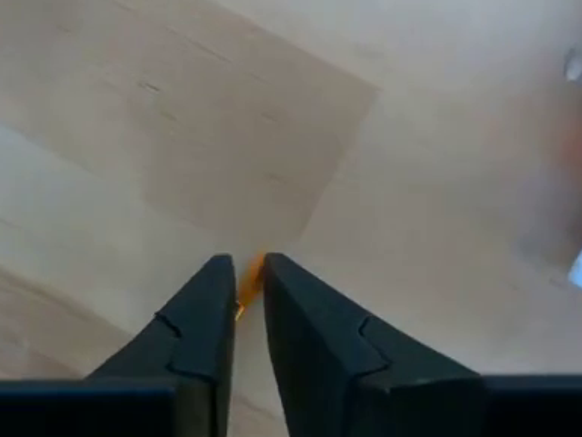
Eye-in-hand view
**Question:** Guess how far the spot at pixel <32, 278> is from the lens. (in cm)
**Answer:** 10.2 cm

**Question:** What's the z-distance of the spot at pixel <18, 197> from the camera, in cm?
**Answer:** 9.9 cm

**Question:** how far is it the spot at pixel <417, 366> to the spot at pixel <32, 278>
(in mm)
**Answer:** 82 mm

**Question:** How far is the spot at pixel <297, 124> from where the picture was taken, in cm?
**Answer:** 10.2 cm

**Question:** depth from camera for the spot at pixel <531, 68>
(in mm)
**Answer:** 104 mm

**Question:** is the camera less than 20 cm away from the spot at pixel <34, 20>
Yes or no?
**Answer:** Yes

